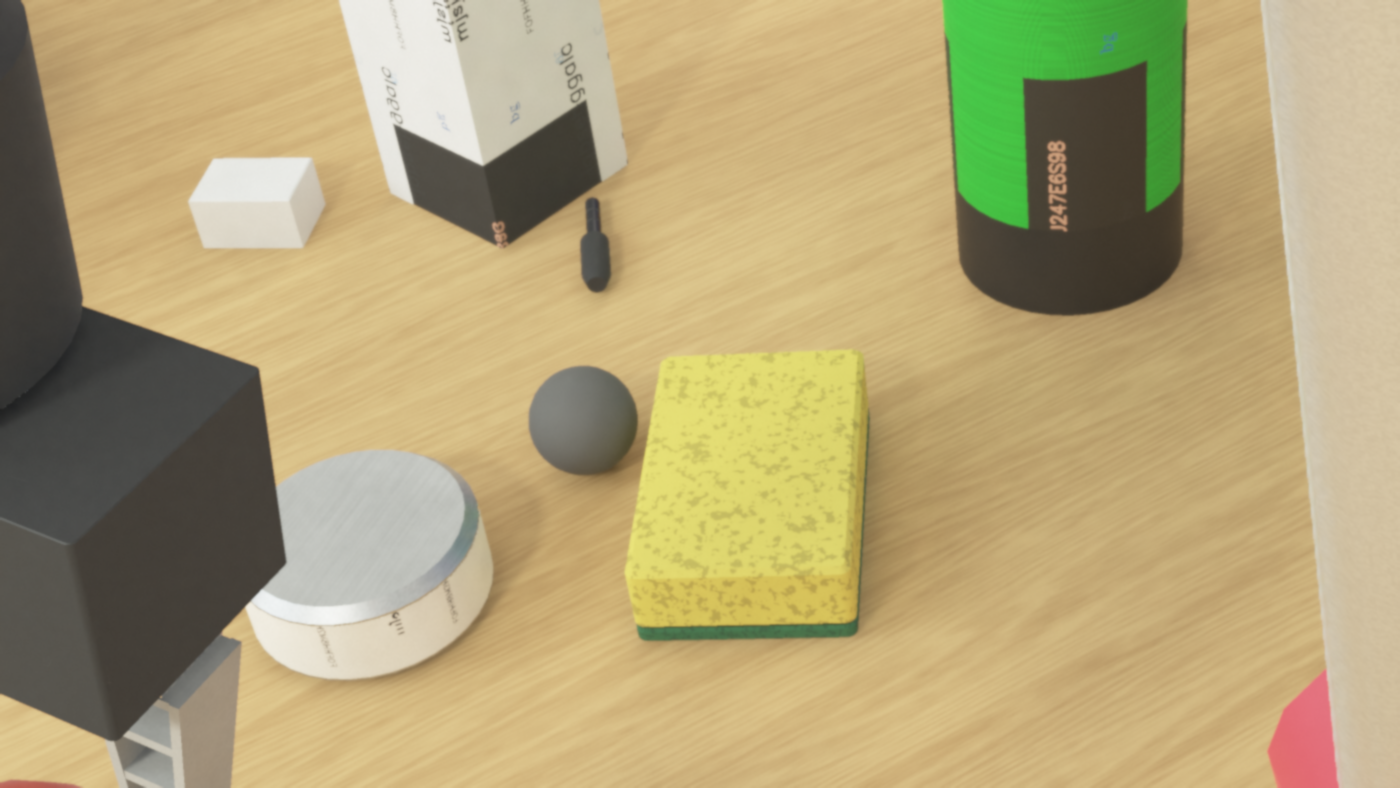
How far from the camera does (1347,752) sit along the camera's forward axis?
42.9cm

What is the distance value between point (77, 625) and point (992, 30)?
51.1 cm

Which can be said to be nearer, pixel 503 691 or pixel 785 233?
pixel 503 691

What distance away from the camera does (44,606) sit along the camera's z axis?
1.012 ft

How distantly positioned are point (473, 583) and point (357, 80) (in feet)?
1.245

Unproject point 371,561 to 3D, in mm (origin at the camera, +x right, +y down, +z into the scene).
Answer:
(-109, 56, 714)

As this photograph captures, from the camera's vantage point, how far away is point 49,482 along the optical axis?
307mm

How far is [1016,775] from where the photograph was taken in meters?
0.655

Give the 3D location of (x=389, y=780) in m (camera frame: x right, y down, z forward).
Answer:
(-0.099, 0.123, 0.686)

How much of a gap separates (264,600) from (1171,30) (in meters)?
0.371

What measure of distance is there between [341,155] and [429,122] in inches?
4.05

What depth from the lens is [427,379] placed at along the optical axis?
84.2 cm

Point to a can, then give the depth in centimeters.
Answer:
[373, 566], 71.2 centimeters

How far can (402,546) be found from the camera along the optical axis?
28.25 inches

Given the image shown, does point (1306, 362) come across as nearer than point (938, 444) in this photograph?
Yes

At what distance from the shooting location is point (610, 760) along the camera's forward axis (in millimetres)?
680

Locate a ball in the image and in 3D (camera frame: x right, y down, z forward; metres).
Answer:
[583,420], at (-0.041, 0.009, 0.759)

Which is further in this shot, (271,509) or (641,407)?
(641,407)

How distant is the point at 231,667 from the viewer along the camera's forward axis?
1.141 feet
